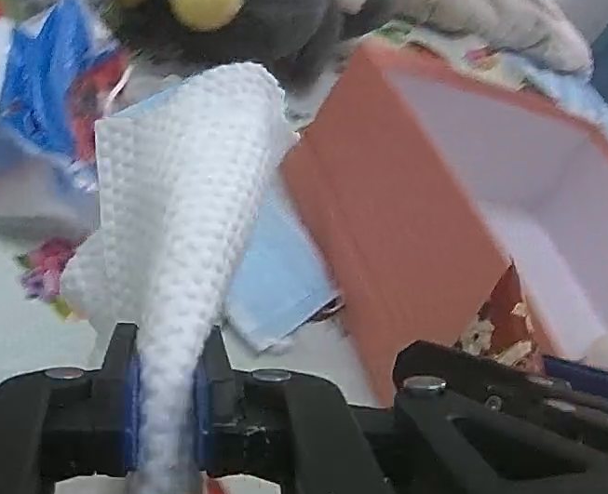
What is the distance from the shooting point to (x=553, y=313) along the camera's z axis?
585 mm

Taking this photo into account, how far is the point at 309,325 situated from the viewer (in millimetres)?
435

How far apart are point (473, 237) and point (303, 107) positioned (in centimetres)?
28.7

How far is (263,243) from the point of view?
0.448 metres

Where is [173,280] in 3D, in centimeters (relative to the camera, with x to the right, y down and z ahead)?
(-2.6, 0.7, 13.9)

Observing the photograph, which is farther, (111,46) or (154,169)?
(111,46)

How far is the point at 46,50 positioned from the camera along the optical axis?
0.367m

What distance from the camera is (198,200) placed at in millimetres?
152

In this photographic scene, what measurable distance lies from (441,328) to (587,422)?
0.242 m

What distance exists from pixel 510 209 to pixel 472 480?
2.060 feet

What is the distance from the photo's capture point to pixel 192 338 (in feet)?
0.435

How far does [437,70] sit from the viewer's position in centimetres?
51.3

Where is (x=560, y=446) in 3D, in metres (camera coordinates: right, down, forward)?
(0.035, 0.027, 0.087)

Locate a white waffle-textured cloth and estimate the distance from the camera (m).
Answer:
(194,201), 0.152 m

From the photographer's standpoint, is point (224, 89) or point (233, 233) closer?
point (233, 233)

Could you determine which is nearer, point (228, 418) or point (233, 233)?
point (228, 418)

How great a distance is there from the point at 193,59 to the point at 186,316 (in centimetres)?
47.9

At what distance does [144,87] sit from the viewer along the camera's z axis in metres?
0.517
